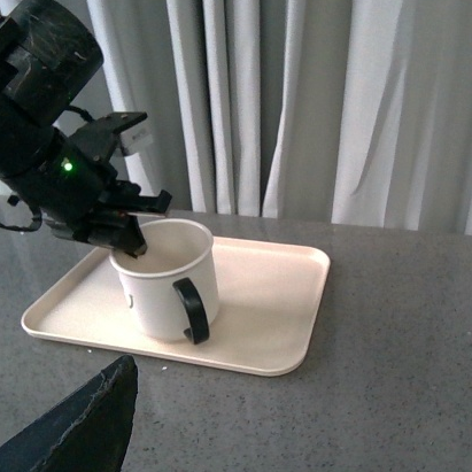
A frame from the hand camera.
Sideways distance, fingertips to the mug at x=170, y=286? left 114 millimeters
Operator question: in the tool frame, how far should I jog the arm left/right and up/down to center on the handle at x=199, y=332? left 92 millimeters, down 191 millimeters
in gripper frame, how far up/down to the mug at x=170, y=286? down 147 millimeters
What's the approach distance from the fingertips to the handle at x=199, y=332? 257 millimeters
